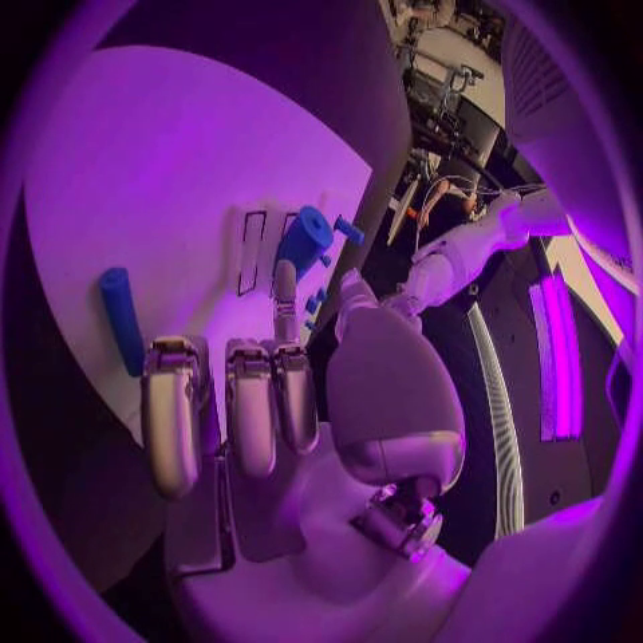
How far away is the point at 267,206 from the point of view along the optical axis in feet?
0.413

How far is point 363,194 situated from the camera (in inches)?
12.20

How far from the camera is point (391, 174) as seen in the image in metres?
0.428

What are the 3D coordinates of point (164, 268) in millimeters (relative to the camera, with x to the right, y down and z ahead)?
(-85, -24, 77)

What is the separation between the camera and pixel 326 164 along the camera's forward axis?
0.157m

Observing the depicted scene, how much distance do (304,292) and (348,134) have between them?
18.7 cm

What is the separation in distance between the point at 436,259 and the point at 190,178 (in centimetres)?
43.7

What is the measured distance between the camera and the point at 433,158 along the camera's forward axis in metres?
0.961

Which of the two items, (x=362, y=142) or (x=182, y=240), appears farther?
(x=362, y=142)

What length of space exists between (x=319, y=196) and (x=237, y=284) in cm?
11.9

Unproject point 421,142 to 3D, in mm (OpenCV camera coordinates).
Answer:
(371, -511, 457)

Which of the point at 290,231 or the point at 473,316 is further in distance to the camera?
the point at 473,316

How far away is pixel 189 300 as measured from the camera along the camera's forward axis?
10.4 cm

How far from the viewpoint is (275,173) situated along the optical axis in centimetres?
11.3

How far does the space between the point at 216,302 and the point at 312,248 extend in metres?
0.082

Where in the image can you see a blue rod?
[119, 318]

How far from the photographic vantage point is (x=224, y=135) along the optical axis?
6.8 centimetres

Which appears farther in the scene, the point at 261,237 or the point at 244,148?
the point at 261,237
